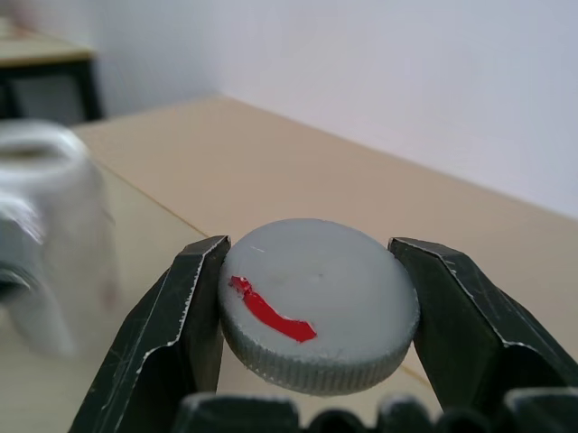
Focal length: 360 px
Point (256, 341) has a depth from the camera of 68 mm.
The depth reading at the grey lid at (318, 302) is 77 mm.
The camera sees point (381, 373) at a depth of 70 mm.
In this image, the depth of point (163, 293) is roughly 66 mm.
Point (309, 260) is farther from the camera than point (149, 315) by 27 mm.
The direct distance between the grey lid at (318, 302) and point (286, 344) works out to 13 mm.
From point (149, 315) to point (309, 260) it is 41 mm.
